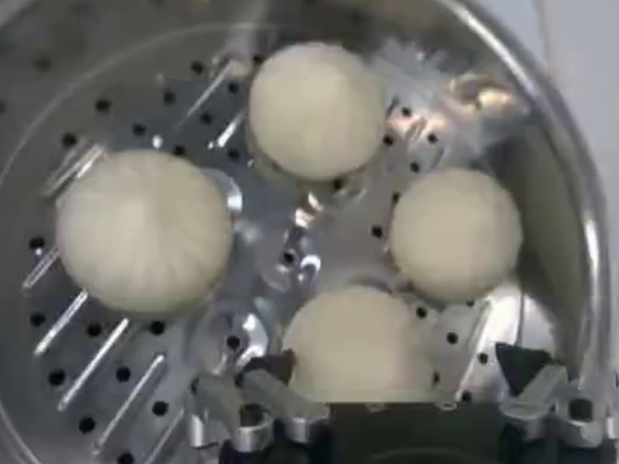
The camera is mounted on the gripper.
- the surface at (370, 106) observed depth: 0.26 metres
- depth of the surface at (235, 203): 0.27 metres
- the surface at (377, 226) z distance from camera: 0.28 metres
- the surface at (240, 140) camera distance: 0.28 metres
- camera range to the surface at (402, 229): 0.26 metres
